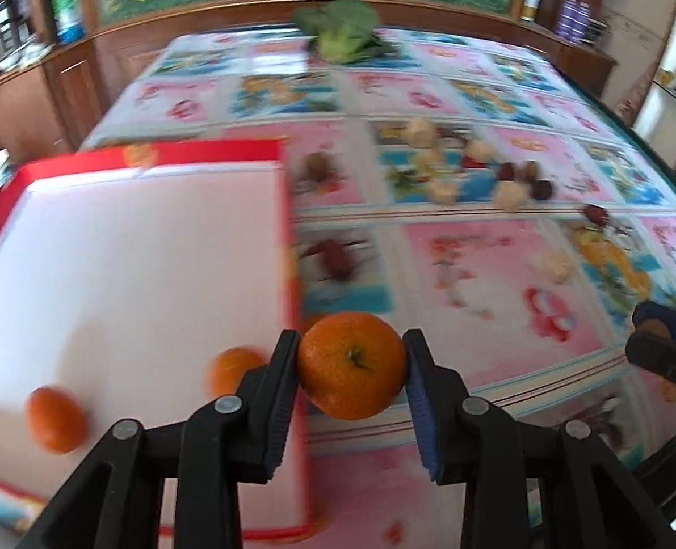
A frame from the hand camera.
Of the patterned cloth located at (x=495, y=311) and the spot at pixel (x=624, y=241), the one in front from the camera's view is the patterned cloth located at (x=495, y=311).
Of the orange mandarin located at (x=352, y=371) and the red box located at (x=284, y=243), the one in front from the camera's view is the orange mandarin.
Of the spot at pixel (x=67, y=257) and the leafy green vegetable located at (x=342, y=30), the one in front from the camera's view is the spot at pixel (x=67, y=257).
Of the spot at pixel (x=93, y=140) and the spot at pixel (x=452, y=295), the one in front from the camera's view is the spot at pixel (x=452, y=295).
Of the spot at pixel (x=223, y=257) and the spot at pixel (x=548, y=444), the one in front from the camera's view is the spot at pixel (x=548, y=444).
